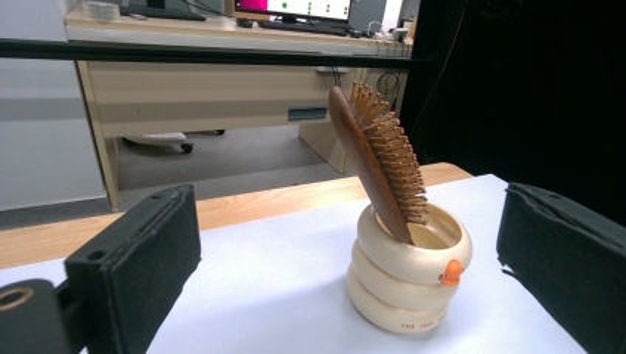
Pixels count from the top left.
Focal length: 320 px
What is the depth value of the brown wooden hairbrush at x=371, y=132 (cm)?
Approximately 20.5 centimeters
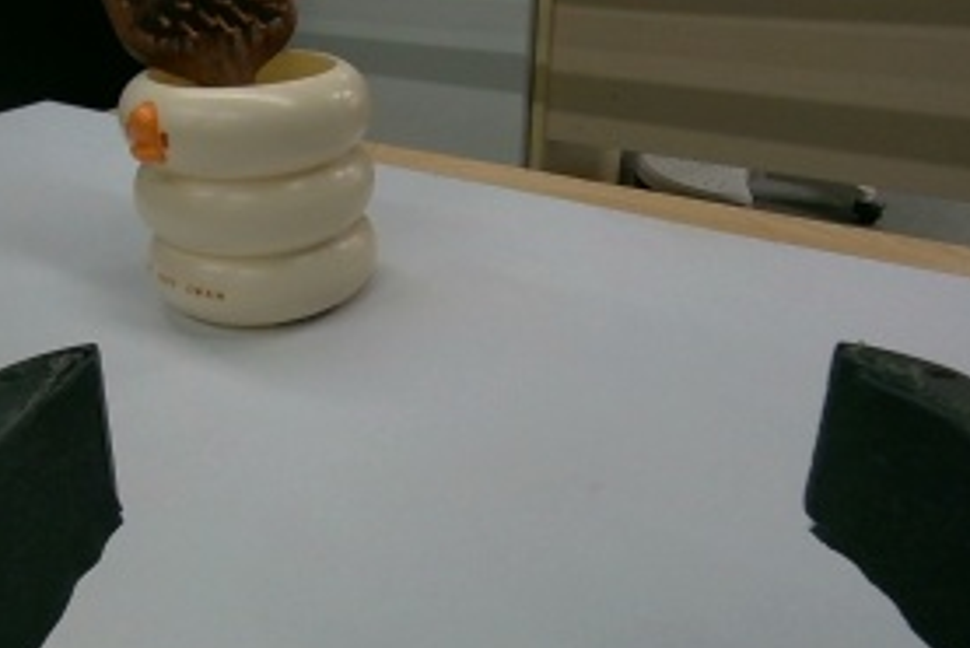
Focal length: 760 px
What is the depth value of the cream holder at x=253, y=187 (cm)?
Approximately 29.3 centimeters
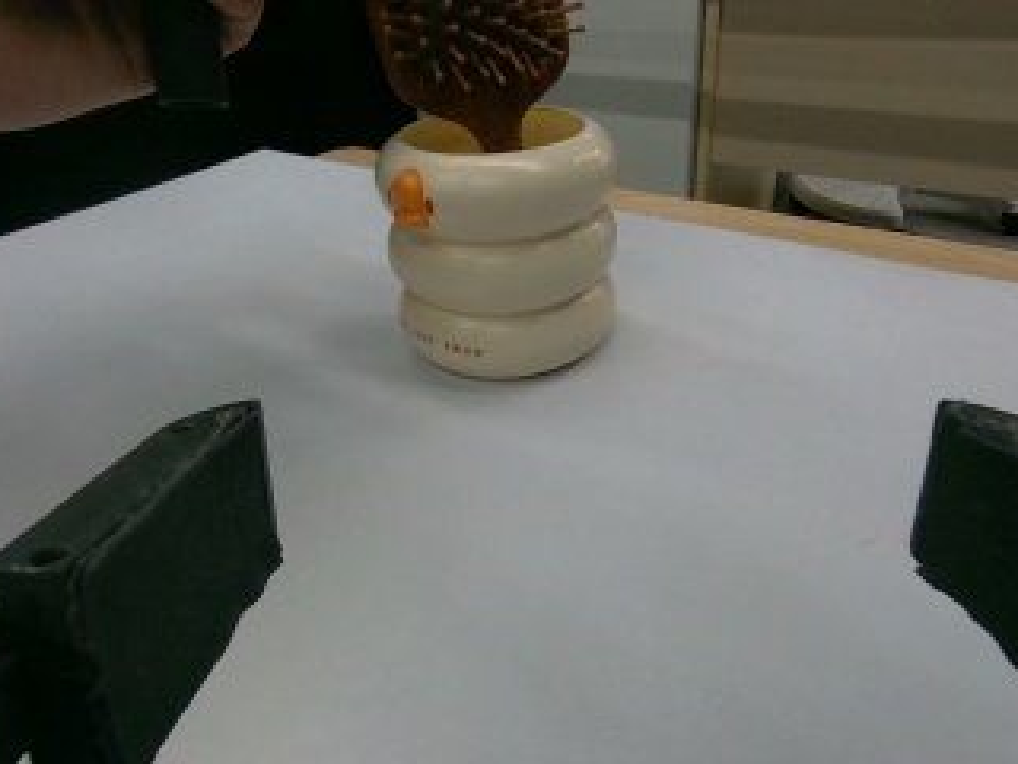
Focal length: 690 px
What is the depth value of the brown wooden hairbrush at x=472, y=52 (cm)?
Approximately 27.4 centimeters
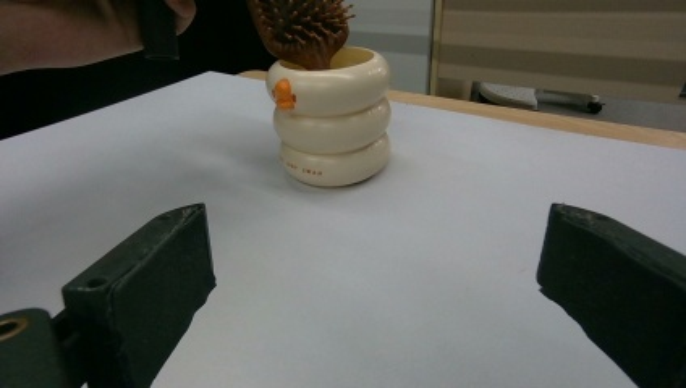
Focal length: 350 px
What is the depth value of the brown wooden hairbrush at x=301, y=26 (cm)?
Approximately 28.0 centimeters
